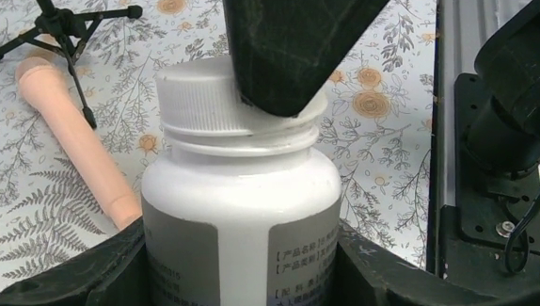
extra depth of the point at (362, 53) over the point at (149, 139)	7.5 centimeters
range to the bottle at (242, 216)	8.0 centimeters
the point at (149, 139)–the bottle at (242, 216) distance	35.8 centimeters
